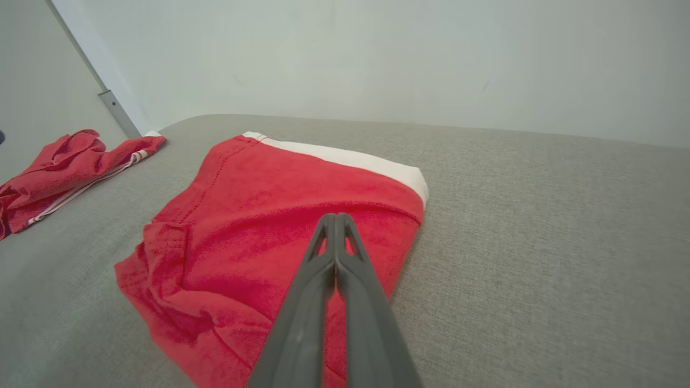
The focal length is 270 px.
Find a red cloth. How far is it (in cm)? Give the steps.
Location: (205, 276)
Edges: (144, 318), (379, 174)
Apparent span = sqrt((379 - 144)^2 + (318 - 174)^2) = 276 px
Actual span ≈ 15.4 cm
Distance from the camera = focal length * actual span / apparent span = 270 * 15.4 / 276 = 15.1 cm
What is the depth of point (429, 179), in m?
0.236
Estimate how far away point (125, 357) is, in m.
0.162
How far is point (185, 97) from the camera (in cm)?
78.9
